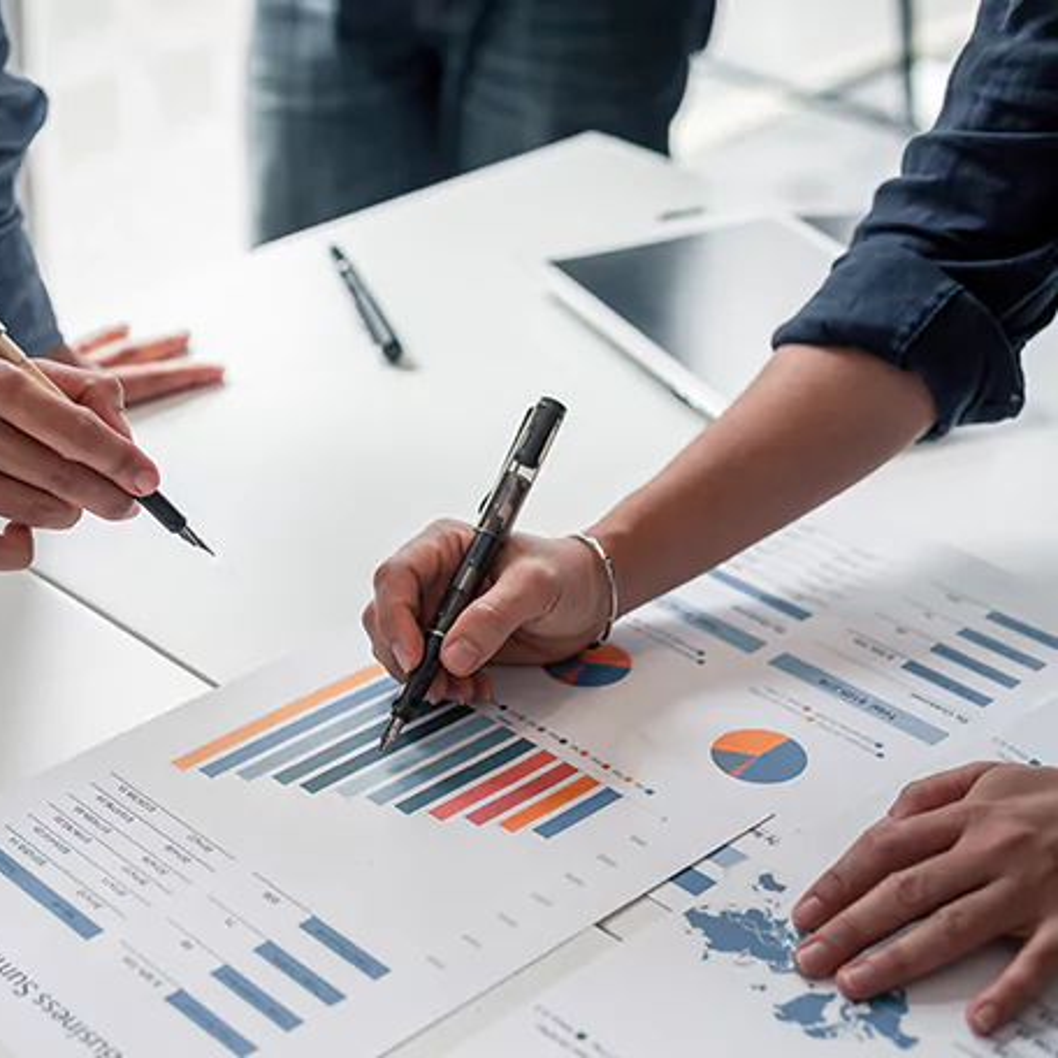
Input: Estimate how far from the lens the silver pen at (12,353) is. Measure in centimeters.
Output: 96.0
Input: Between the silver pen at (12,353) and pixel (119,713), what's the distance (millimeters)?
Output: 134
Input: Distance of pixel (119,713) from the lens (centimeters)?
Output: 97.6
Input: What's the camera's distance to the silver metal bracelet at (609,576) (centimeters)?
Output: 101.5
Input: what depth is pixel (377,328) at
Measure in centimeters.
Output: 123.8
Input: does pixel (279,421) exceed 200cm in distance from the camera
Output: No
